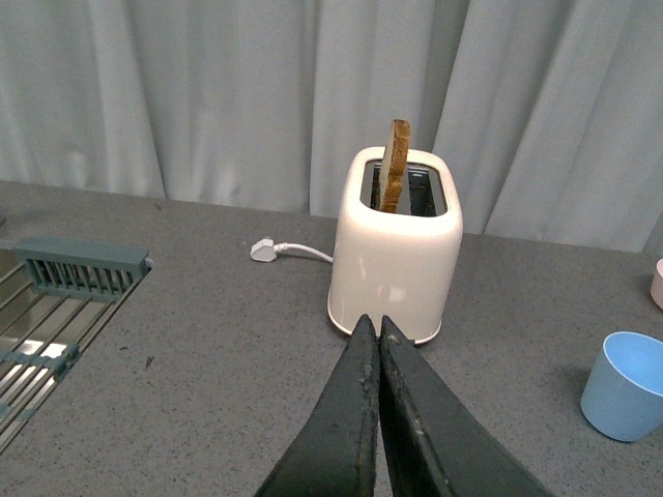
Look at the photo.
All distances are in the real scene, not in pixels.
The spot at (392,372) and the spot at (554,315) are 0.553 m apart.
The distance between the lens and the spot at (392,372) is 0.079 m.
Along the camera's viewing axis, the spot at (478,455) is 0.060 m out.
